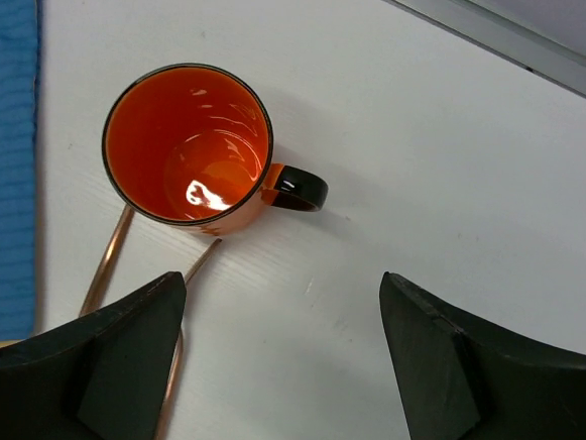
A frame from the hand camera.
### Please estimate how far the spot at pixel (303, 9) lies from the spot at pixel (232, 323).
1: 24.3 cm
2: 49.5 cm
1: 24.3 cm

### Give me the depth of the spot at pixel (223, 226).
1: 6.3 cm
2: 23.3 cm
3: 12.1 cm
4: 45.0 cm
2: 23.3 cm

### For the spot at pixel (299, 254) and the spot at pixel (532, 395), whose distance to the camera is larger?
1: the spot at pixel (299, 254)
2: the spot at pixel (532, 395)
1: the spot at pixel (299, 254)

### How far does the spot at pixel (303, 9) lie from the point of view of this shot?
1: 30.9 cm
2: 237.9 cm
3: 61.1 cm
4: 120.5 cm
1: 30.9 cm

